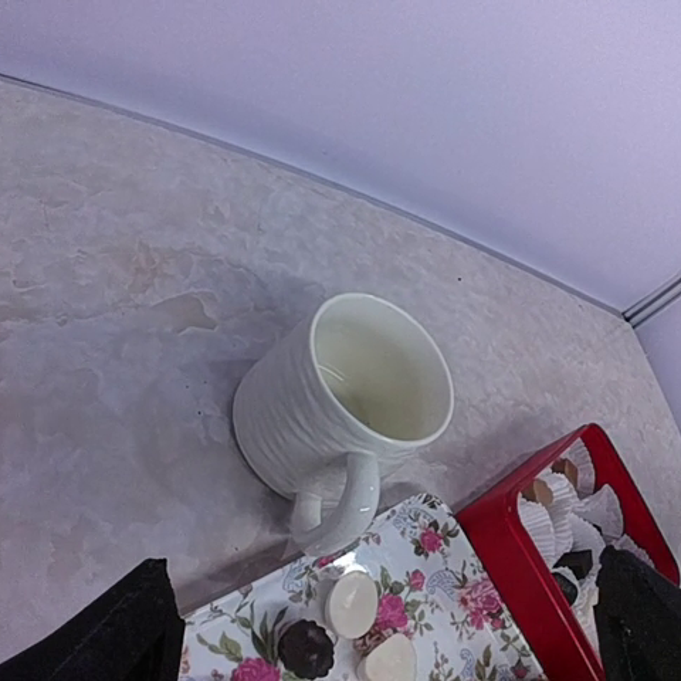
**Question:** Which arrow key, left or right, moves a cursor on this image from the white mug at x=355, y=389 toward the unfilled white paper liner at x=600, y=510?
**Answer:** right

**Question:** Would the unfilled white paper liner at x=600, y=510 survive a crop that discards everything to the left of the gripper?
**Answer:** yes

**Question:** Reading the picture downward from its upper edge, which comes last, the white mug at x=355, y=389 or the unfilled white paper liner at x=600, y=510?
**Answer:** the unfilled white paper liner

